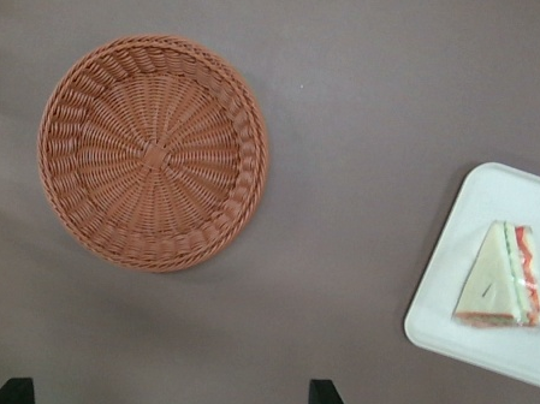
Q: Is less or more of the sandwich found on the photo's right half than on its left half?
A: more
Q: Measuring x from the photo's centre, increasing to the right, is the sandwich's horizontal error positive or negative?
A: positive
